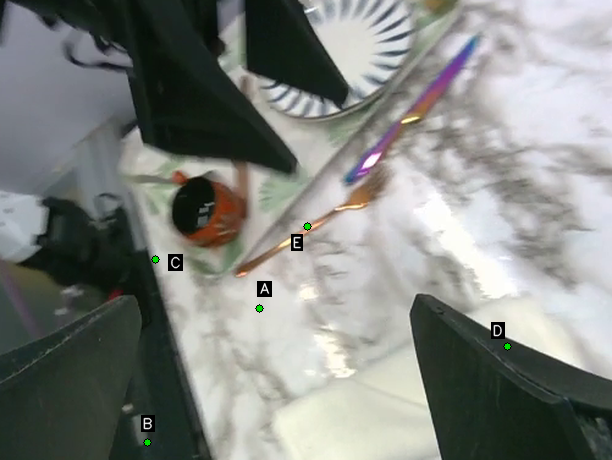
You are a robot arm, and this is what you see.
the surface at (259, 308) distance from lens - 531 mm
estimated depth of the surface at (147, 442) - 530 mm
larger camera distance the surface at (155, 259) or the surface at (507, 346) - The surface at (155, 259)
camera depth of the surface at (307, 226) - 540 mm
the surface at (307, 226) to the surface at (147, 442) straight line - 304 mm
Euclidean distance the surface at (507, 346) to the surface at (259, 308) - 445 mm
